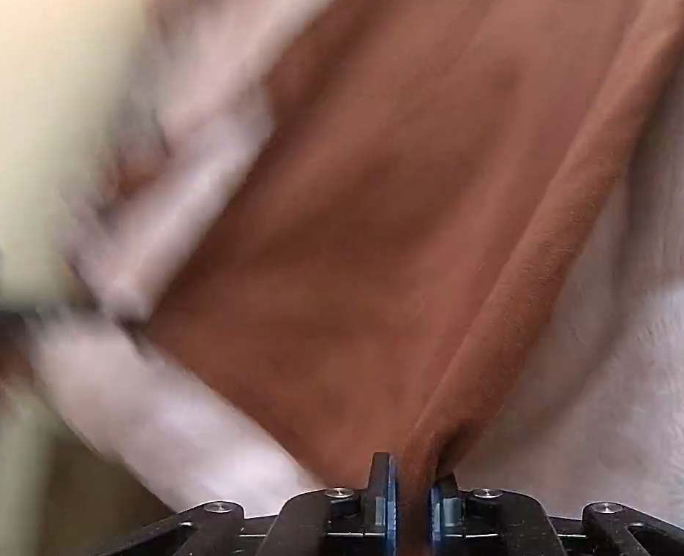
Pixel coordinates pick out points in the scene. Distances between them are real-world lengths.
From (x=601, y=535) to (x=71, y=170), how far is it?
1.318 metres

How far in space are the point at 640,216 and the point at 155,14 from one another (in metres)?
1.298

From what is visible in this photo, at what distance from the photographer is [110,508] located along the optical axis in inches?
52.06

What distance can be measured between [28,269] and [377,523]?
1.272m

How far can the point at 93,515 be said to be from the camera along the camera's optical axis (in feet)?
4.243

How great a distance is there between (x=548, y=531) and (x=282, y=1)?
673mm

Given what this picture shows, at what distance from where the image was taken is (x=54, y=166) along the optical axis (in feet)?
3.757

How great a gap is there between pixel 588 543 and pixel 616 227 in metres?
0.161

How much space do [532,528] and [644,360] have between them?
4.95 inches

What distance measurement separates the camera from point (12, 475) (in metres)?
0.961

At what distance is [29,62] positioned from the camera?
119.5cm

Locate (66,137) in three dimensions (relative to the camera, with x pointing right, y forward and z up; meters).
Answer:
(-0.664, 1.158, 0.348)

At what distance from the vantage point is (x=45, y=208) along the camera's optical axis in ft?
3.720

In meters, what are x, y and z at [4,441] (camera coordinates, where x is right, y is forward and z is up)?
(-0.724, 0.953, -0.321)

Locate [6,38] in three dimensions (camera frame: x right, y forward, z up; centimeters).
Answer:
(-91.5, 116.5, 66.5)

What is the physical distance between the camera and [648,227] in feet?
0.621

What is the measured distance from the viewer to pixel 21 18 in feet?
3.865

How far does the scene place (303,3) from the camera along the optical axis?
557mm
